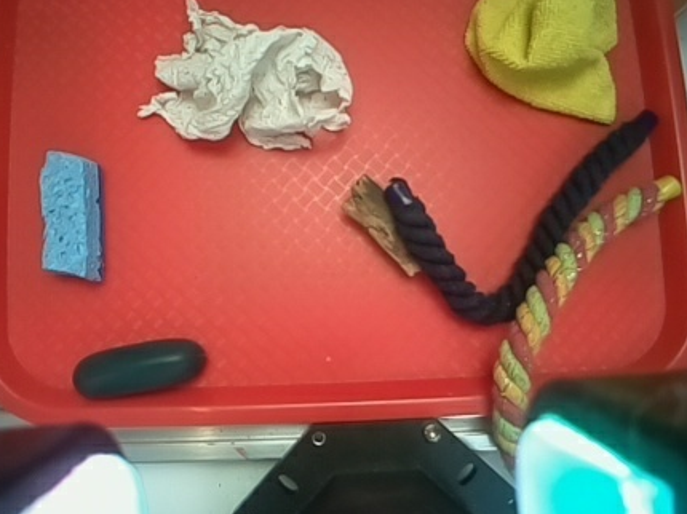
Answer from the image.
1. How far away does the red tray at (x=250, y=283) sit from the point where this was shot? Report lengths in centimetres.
29.9
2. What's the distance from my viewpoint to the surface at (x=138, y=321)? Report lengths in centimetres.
29.6
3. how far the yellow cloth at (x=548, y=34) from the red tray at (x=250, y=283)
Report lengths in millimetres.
213
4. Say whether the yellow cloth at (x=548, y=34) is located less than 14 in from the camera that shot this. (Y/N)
Y
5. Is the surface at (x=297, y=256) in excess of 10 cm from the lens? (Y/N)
Y
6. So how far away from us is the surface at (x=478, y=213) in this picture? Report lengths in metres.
0.306
